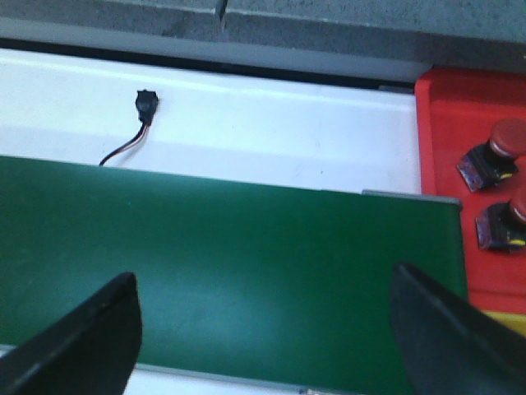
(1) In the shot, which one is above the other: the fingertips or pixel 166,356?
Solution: the fingertips
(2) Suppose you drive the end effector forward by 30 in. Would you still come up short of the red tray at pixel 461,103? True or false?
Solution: false
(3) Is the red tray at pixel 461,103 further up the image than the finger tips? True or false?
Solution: true
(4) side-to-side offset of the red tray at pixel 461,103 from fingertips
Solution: right 21.1 cm
